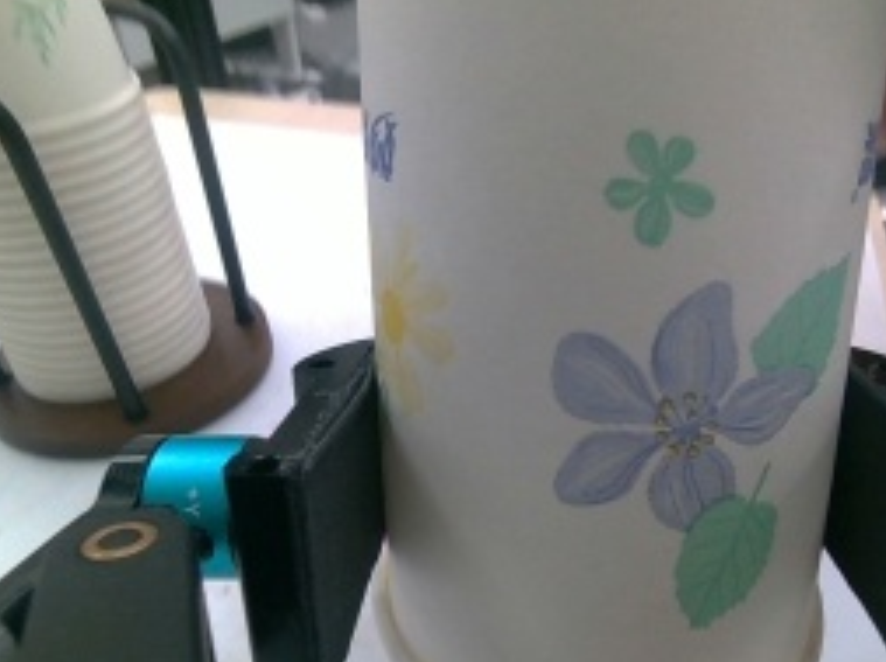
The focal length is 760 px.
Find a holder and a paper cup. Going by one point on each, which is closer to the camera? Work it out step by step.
Holder: at (47, 429), depth ≈ 26.5 cm
Paper cup: at (625, 113), depth ≈ 6.6 cm
Comparison: 6.6 < 26.5
Answer: paper cup
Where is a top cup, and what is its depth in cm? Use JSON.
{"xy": [5, 29], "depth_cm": 20.6}
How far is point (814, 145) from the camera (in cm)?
7.1
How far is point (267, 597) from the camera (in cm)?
7.9
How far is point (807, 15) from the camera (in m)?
0.066
